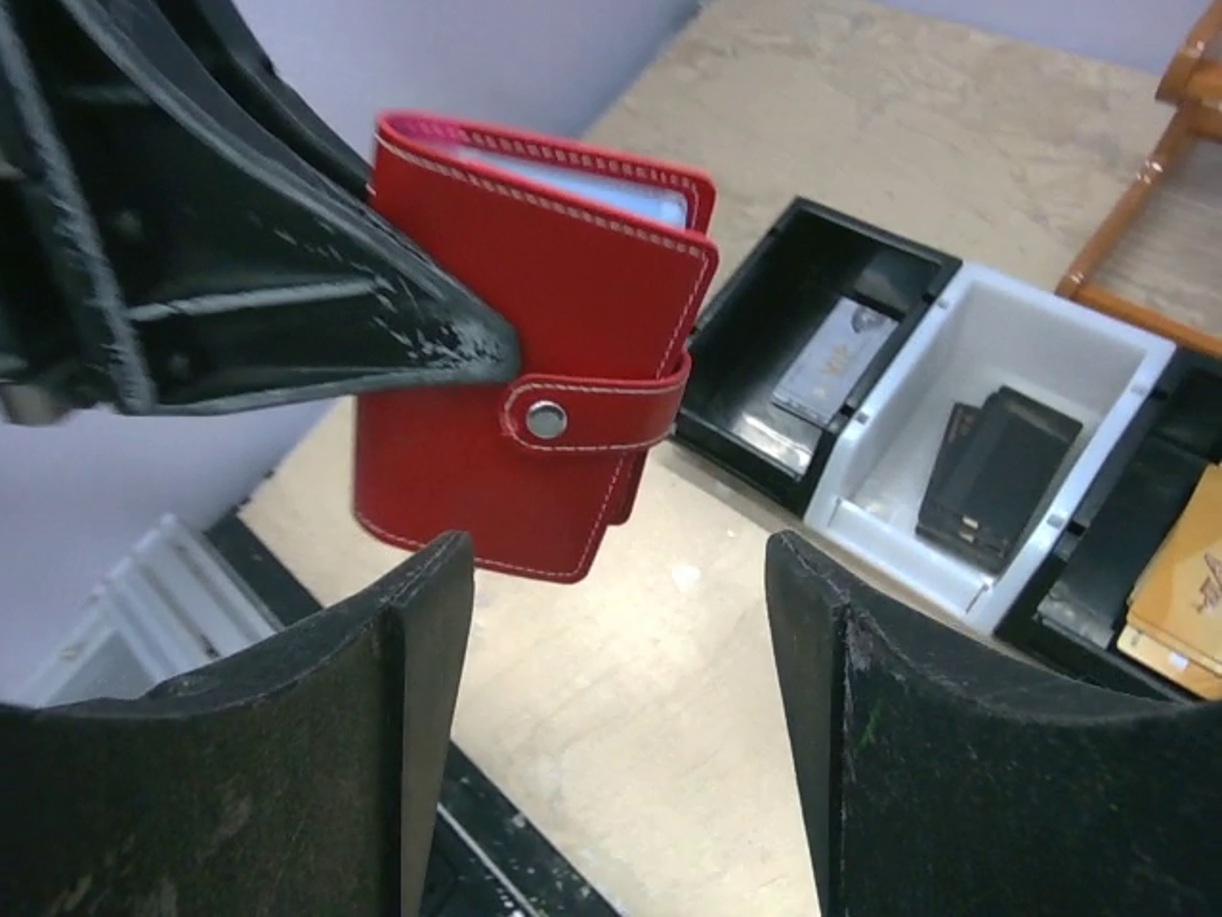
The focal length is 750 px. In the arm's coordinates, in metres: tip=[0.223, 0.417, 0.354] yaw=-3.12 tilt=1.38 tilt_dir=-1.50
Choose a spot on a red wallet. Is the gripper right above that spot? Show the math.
Red wallet: at (579, 239)
Where the gripper would land: (772, 752)
Offset right in the picture ≈ -0.002 m
Offset up in the picture ≈ 0.063 m
Picture right, in the arm's axes = (cos(yaw), sin(yaw)) = (cos(-3.12), sin(-3.12)) = (-1.000, -0.022)
Picture up, in the arm's axes = (-sin(yaw), cos(yaw)) = (0.022, -1.000)
Move = offset right * picture right + offset up * picture up = -0.002 * (-1.000, -0.022) + 0.063 * (0.022, -1.000) = (0.003, -0.063) m
New position = tip + move = (0.223, 0.417) + (0.003, -0.063) = (0.226, 0.354) m
Length of the move = sqrt(0.003^2 + (-0.063)^2) = 0.063 m
Lined up (within 0.02 m)? 0.063 >= 0.02, so no
